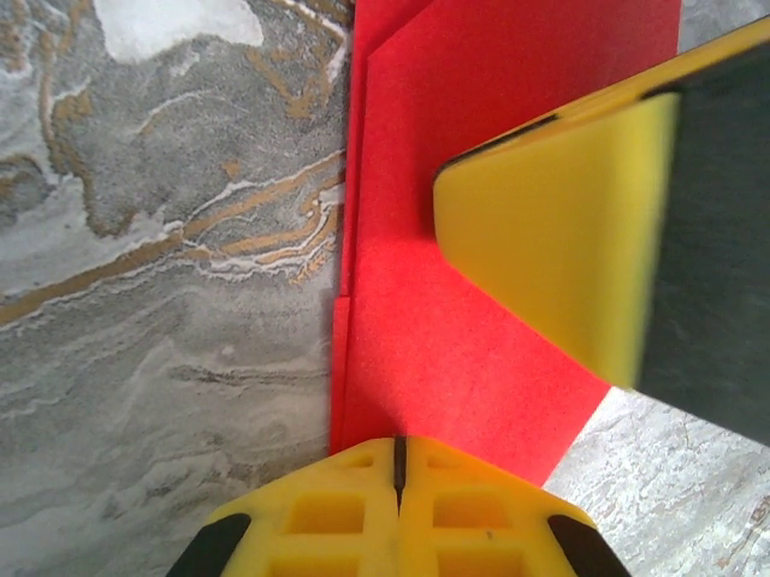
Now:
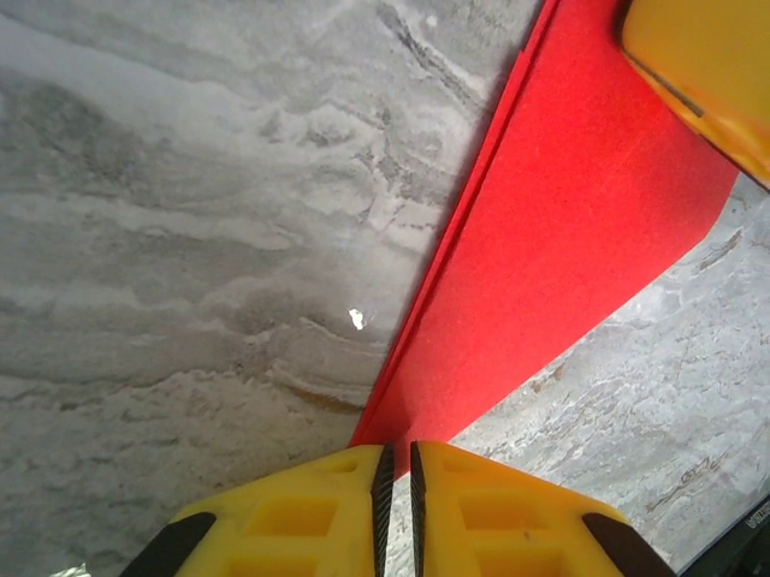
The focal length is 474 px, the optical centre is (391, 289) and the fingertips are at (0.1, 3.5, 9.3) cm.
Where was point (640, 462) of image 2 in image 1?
[682, 531]
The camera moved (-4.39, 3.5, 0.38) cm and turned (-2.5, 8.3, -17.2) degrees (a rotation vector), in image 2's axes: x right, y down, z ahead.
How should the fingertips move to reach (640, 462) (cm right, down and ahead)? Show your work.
Same point in image 1: (682, 531)
Lens distortion: small
Without the rotation = (682, 531) rotated by (2.5, -8.3, 17.2) degrees = (518, 551)
Disparity in x = 518 - 640 = -122 px
Pixels from centre = 518 - 391 = 127 px
Depth = (focal length * move right - pixels from centre * move ahead) / disparity = (474 * (-4.39) - 127 * 0.38) / (-122) = (-2080.86 - 48.26) / (-122) = -2129.12 / (-122) = 17.5 cm
Right of the camera: about 9.3 cm
Down from the camera: about 6.5 cm
Offset = (right, down, depth) - fingertips = (9.3, 6.5, 17.5) - (0.1, 3.5, 9.3) = (9.2, 3.0, 8.2) cm
Between the fingers? no
